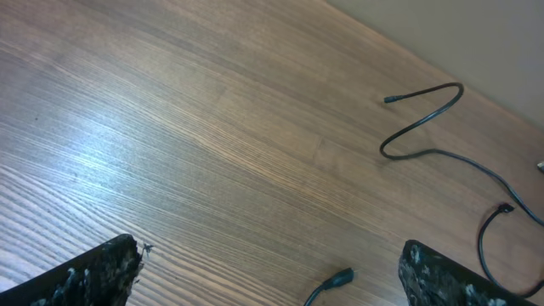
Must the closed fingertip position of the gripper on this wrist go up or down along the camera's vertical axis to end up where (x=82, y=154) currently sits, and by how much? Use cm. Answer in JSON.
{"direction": "up", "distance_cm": 3.3}

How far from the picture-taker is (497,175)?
0.510 m

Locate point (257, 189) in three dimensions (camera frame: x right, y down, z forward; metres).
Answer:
(-0.021, 0.049, 0.372)

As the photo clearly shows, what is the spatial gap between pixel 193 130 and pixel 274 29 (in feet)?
0.774

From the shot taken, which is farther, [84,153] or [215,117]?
[215,117]

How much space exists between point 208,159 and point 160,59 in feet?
0.543

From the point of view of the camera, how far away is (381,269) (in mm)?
386

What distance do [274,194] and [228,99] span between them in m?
0.154

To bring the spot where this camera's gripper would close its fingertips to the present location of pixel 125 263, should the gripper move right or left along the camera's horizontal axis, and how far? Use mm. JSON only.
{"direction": "left", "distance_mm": 46}

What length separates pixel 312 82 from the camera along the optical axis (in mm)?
459

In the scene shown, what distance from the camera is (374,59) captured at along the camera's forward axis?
52.2 centimetres

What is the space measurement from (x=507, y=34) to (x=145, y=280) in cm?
66.6

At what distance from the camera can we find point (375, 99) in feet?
1.599

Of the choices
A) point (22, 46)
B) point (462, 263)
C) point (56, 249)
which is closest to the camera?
point (56, 249)

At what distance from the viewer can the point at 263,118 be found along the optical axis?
411mm

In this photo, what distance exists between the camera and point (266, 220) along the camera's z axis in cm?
36.2

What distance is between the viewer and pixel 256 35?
0.459 metres

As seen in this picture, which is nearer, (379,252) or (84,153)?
(84,153)

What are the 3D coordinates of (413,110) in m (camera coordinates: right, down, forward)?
(0.261, -0.081, 0.507)

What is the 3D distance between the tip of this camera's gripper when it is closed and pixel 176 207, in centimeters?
26.9

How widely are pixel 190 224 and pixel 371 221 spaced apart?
0.257m

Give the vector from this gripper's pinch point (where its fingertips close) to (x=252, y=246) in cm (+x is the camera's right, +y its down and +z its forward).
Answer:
(-2.5, 8.4, 25.1)

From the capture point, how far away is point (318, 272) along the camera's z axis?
1.177 ft

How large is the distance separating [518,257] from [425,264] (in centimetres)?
55.2

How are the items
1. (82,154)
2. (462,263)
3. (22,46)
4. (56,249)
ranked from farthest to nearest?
(462,263) → (22,46) → (82,154) → (56,249)

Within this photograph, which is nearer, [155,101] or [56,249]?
[56,249]

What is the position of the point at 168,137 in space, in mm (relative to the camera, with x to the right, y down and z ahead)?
(-136, -22, 362)
